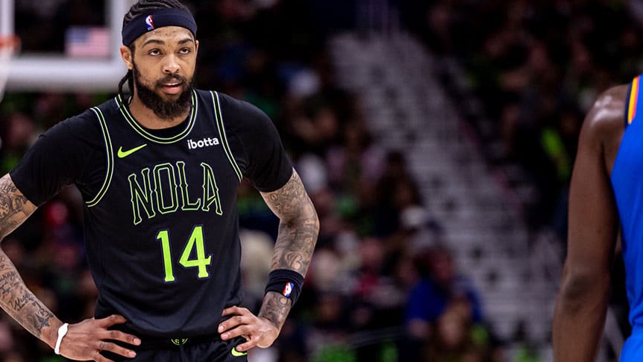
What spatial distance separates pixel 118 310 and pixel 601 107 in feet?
7.74

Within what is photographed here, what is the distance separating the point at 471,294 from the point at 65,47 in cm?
836

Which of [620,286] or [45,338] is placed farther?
[620,286]

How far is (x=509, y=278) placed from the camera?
3186 centimetres

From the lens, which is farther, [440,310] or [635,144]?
[440,310]

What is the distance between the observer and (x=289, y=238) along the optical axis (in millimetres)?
10531

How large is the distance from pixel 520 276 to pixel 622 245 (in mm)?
24041

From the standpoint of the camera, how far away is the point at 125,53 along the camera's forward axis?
31.6 ft

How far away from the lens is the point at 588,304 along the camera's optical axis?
7740 millimetres

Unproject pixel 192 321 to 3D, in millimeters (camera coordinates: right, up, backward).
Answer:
(-476, -516, -9265)

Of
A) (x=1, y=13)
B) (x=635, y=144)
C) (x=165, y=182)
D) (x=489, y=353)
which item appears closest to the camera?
(x=635, y=144)

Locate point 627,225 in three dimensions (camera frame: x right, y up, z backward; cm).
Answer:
(93, -14, -767)

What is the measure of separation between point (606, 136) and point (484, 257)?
24.9 meters

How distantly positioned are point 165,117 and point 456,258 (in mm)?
22868

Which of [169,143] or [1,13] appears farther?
[1,13]

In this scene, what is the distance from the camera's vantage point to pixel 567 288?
779 cm

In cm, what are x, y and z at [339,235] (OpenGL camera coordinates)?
(20, -62, -2865)

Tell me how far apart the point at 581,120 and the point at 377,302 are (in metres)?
4.59

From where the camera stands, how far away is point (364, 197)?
3034 cm

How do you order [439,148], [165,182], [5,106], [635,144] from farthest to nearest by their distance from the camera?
[439,148] > [5,106] > [165,182] > [635,144]

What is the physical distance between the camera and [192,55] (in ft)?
31.4

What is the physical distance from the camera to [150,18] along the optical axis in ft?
30.9

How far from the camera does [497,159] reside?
110ft
